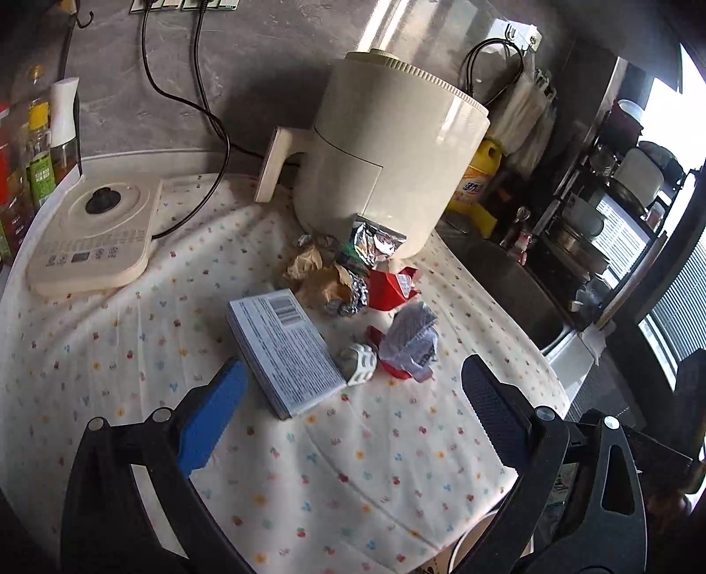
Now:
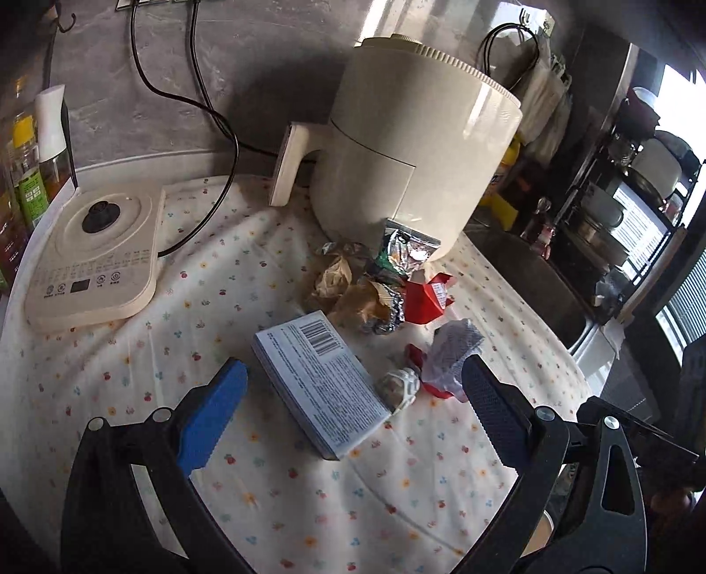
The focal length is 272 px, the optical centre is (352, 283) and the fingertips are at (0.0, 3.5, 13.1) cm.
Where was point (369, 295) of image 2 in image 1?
[332, 276]
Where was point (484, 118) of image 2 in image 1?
[455, 126]
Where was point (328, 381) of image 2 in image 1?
[289, 347]
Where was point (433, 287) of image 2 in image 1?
[397, 277]
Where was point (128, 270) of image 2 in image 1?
[124, 246]
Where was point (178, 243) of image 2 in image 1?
[170, 229]
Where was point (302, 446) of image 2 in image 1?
[260, 404]
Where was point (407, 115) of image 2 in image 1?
[379, 122]
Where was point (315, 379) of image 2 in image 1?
[277, 344]
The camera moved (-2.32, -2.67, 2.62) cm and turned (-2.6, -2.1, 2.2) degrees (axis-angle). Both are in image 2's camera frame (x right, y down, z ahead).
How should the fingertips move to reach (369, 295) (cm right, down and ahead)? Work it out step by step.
Same point in image 1: (332, 276)
Lens distortion: small
Corrected for the turn = (332, 276) rotated by (2.6, 2.1, -2.2) degrees = (341, 264)
Shift in y = 264 - 295 = -31 px
Pixels from centre = 264 - 283 = -19 px
Depth = (focal length * move down - pixels from centre * move ahead) / shift = (272 * (-2.67) - (-19) * 2.62) / (-31) = (-726.24 - (-49.78)) / (-31) = -676.46 / (-31) = 21.8 cm
Right of the camera = (x - centre x) * depth / focal length = (369 - 352) * 21.8 / 272 = 1.4 cm
Down from the camera = (y - centre y) * depth / focal length = (295 - 283) * 21.8 / 272 = 1.0 cm
Offset = (right, down, depth) - fingertips = (1.4, 1.0, 21.8) - (0.0, 3.5, 13.1) = (1.4, -2.5, 8.7) cm
Between the fingers? no
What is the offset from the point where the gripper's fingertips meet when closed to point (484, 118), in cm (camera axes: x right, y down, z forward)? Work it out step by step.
Same point in image 1: (455, 126)
Lens distortion: too large to triangulate
Depth by eye ~ 20.9 cm
Right of the camera ~ 13.0 cm
Down from the camera ~ -16.2 cm
Offset = (right, down, depth) - fingertips = (13.0, -16.2, 20.9) - (0.0, 3.5, 13.1) = (13.0, -19.7, 7.8) cm
Between the fingers? no
